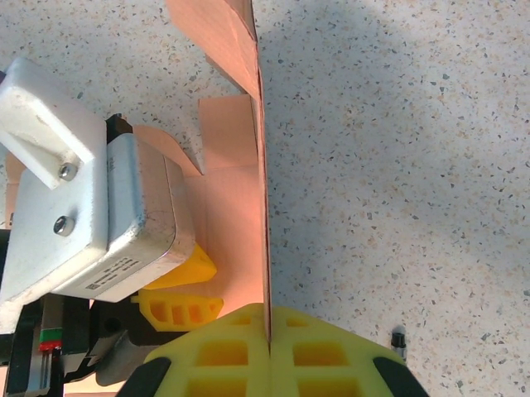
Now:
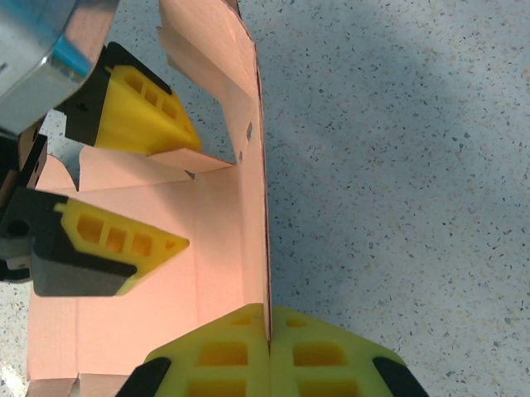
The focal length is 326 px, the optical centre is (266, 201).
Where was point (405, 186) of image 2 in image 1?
[392, 144]
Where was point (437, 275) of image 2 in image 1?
[448, 233]
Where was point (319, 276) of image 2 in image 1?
[320, 262]
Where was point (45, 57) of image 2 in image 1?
moved
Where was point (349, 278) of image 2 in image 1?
[354, 256]
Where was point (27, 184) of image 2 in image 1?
moved
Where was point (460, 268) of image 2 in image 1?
[471, 219]
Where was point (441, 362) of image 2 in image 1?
[473, 326]
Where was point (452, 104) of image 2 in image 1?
[423, 47]
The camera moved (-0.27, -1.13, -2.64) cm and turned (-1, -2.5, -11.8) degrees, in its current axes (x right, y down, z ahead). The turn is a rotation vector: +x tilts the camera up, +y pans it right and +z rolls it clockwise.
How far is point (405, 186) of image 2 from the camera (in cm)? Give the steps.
Same point in image 1: (392, 144)
Lens distortion: small
Corrected for the turn = (392, 144) rotated by (1, 2.5, 11.8) degrees = (419, 166)
Shift in y = 166 - 186 = -20 px
Pixels from centre = 166 - 201 = -35 px
Depth = (focal length · move down - pixels from centre · move ahead) / shift = (326 · (-1.13) - (-35) · (-2.64)) / (-20) = (-368.38 - 92.4) / (-20) = -460.78 / (-20) = 23.0 cm
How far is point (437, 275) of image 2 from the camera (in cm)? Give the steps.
Same point in image 1: (448, 233)
Lens distortion: small
Corrected for the turn = (448, 233) rotated by (1, 2.5, 11.8) degrees = (456, 267)
Shift in x = 456 - 437 = 19 px
Pixels from centre = 456 - 266 = 190 px
Depth = (focal length · move right - pixels from centre · move ahead) / shift = (326 · (-0.27) - 190 · (-2.64)) / 19 = (-88.02 - (-501.6)) / 19 = 413.58 / 19 = 21.8 cm
